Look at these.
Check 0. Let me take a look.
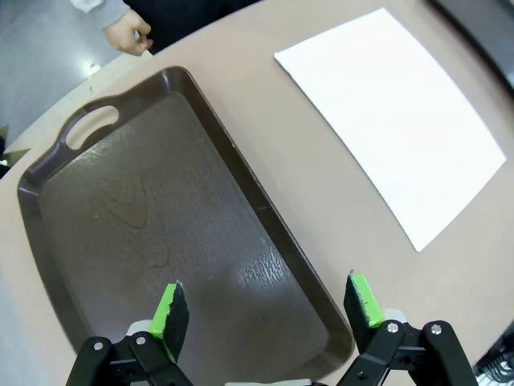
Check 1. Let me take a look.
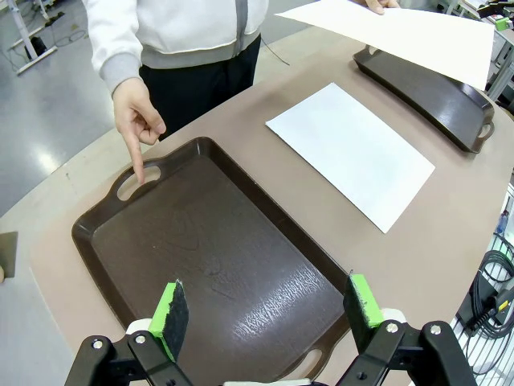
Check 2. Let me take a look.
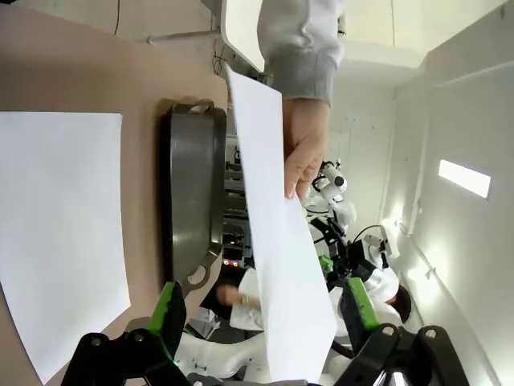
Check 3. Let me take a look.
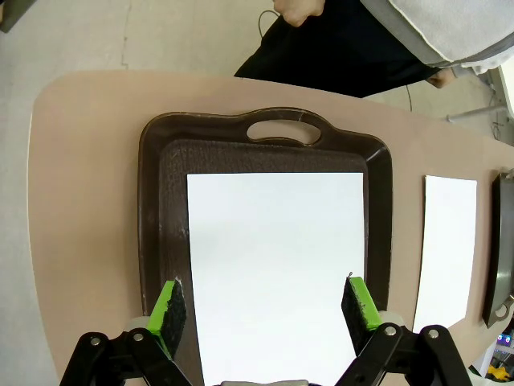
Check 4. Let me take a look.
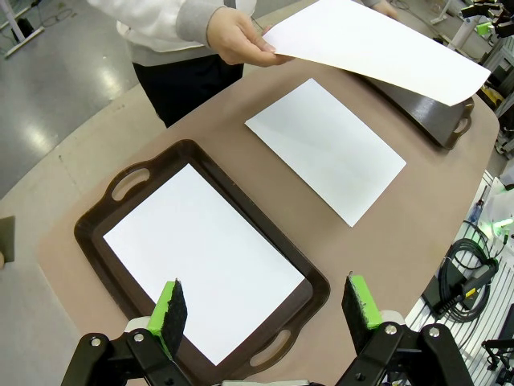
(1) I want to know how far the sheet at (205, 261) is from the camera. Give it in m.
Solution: Roughly 0.474 m.
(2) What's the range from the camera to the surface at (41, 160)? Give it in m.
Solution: Roughly 1.469 m.
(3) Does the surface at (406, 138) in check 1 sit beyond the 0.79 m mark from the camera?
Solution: Nope.
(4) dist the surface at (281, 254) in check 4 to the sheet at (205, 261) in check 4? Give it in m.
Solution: Roughly 0.130 m.
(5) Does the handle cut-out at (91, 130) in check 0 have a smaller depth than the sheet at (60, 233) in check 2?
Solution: Nope.
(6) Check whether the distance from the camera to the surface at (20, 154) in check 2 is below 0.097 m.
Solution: Nope.
